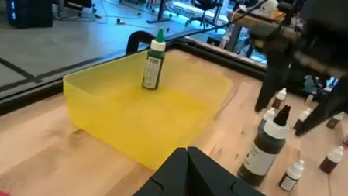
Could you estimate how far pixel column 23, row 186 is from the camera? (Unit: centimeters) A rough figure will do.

25 centimeters

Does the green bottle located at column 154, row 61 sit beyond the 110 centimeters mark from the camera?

No

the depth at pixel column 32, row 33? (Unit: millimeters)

3039 millimeters

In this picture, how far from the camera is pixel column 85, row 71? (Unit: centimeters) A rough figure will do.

38 centimeters

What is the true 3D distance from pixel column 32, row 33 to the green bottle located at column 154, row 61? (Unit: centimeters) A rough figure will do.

314 centimeters

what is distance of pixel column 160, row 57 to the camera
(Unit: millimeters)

490 millimeters

